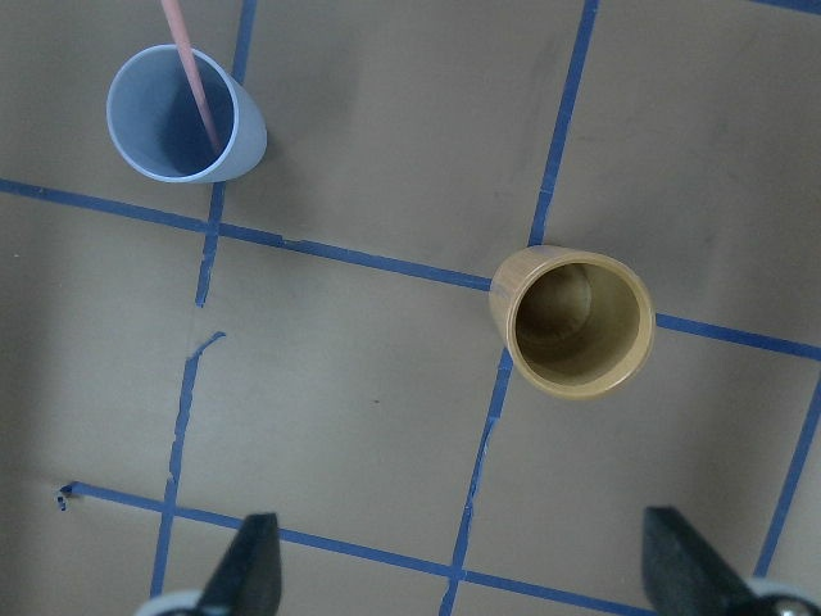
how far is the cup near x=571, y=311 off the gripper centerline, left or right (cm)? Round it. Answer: right 10 centimeters
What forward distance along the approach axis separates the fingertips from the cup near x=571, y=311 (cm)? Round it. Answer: 28 centimeters
